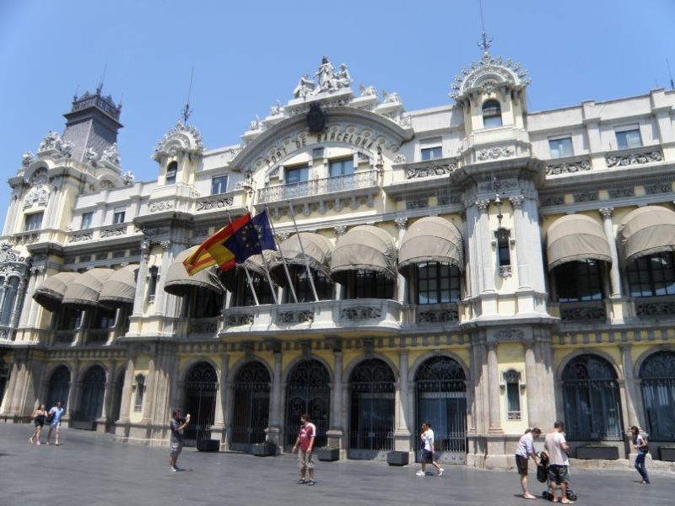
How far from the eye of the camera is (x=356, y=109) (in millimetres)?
27234

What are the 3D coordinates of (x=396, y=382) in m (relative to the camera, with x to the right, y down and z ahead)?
(2.51, 5.55, 22.69)

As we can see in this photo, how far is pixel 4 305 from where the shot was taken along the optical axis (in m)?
33.6

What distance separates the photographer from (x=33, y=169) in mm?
37469

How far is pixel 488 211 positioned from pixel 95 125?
108ft

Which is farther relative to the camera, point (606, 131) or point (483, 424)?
point (606, 131)

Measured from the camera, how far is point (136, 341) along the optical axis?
89.8 ft

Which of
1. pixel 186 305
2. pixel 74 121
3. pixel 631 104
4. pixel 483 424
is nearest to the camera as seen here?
pixel 483 424

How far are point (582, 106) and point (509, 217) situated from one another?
691 cm

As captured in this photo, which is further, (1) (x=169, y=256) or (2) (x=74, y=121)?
(2) (x=74, y=121)

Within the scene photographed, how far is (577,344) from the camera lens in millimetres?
20844

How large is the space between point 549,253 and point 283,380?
13.0 metres

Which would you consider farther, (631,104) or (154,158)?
(154,158)

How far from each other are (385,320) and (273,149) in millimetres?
12276

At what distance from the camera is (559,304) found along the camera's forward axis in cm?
2156

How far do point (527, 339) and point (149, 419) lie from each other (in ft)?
60.0

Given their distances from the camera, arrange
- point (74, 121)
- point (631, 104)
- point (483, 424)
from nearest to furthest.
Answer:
point (483, 424) → point (631, 104) → point (74, 121)

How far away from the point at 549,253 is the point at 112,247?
25.2 metres

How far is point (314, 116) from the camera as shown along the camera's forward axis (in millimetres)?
28031

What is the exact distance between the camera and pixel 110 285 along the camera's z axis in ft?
96.7

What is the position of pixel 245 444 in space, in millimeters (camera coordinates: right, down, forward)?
(-4326, 9071, 25000)

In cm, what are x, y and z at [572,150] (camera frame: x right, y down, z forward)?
(1070, -467, 2409)

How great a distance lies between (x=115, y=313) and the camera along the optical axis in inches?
1261
